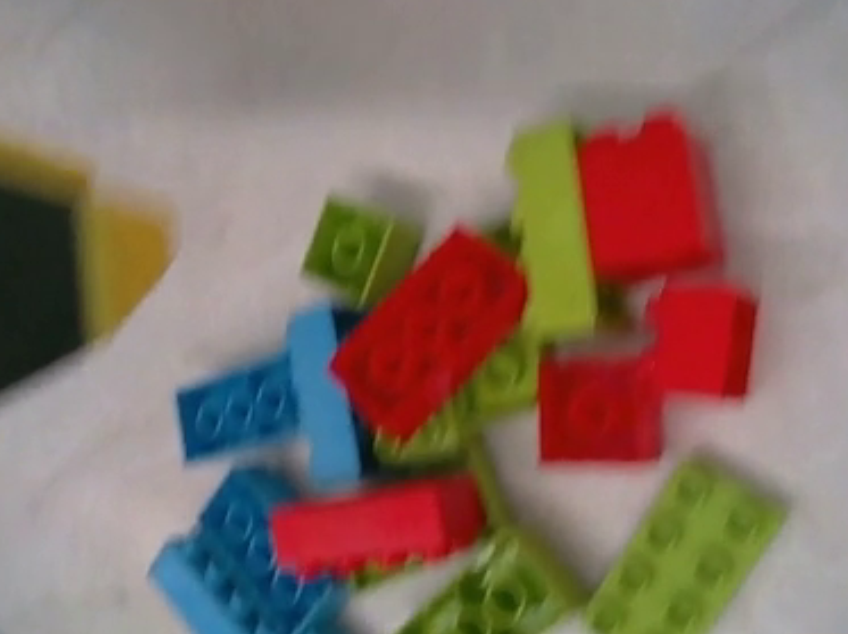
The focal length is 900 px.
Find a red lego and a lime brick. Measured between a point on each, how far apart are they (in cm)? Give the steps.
Red lego: at (417, 351), depth ≈ 28.0 cm
Lime brick: at (710, 523), depth ≈ 25.6 cm
Gap in the image plane ≈ 9.7 cm
Depth gap = 28.0 − 25.6 = 2.4 cm
Straight-line distance = √(gap in the image plane² + depth gap²) = √(9.7² + 2.4²) = 10.0 cm
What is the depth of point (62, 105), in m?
0.453
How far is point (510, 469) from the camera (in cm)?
30.1
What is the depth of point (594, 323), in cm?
25.7
